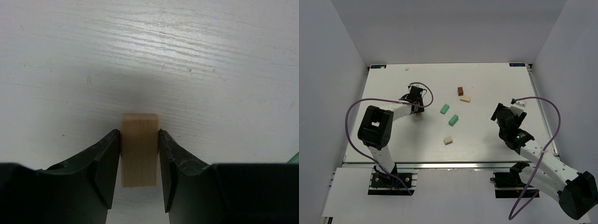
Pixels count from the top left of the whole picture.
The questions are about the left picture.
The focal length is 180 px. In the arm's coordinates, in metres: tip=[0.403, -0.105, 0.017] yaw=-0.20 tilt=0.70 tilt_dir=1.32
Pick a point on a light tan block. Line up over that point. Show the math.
Light tan block: pixel (139, 156)
Going straight down, the gripper lands at: (139, 134)
Error right in the image: about 0.000 m
Error up in the image: about -0.015 m
Image right, in the arm's axes = (cos(yaw), sin(yaw)) = (cos(-0.20), sin(-0.20)) = (0.980, -0.199)
Image up, in the arm's axes = (-sin(yaw), cos(yaw)) = (0.199, 0.980)
Move = error right * image right + error up * image up = 0.000 * (0.980, -0.199) + (-0.015) * (0.199, 0.980) = (-0.003, -0.015) m
Target = tip + move = (0.403, -0.105) + (-0.003, -0.015) = (0.400, -0.120) m
Distance to move = sqrt((-0.003)^2 + (-0.015)^2) = 0.015 m
Lined up before moving (within 0.02 m)? 0.015 < 0.02, so yes
